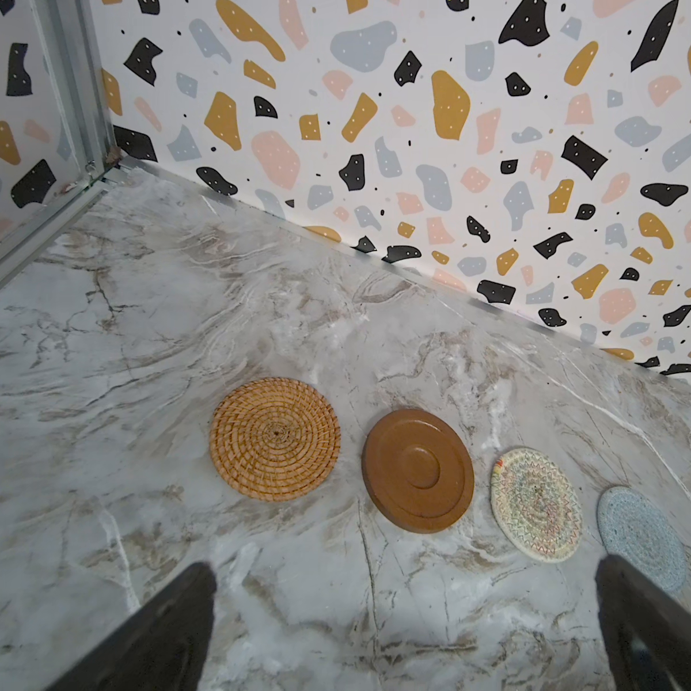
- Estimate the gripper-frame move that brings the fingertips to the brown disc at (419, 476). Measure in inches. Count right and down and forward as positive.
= (0.8, 6.2, 8.5)
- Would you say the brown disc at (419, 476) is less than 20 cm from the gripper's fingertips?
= Nope.
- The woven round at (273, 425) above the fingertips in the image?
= Yep.
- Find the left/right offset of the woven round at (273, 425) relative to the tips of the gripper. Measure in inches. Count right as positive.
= -4.2
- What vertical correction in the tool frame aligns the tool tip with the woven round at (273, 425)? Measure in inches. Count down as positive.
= 4.2
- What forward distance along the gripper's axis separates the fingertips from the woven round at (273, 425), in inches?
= 8.6
